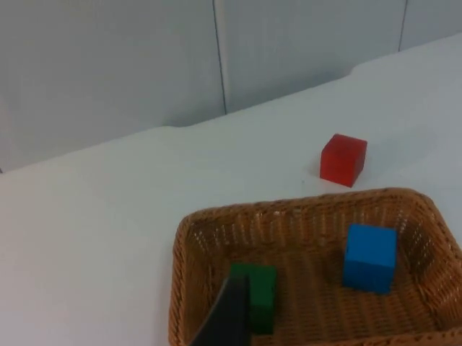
<question>Which direction would be a mistaken instruction for sliding from the green cube at (262, 275) over to the red cube at (343, 154) in this image, left or right?</question>
<answer>Left</answer>
<question>If this photo were rotated 360 degrees, which side would the red cube at (343, 154) be on, right or left?</question>
<answer>Right</answer>
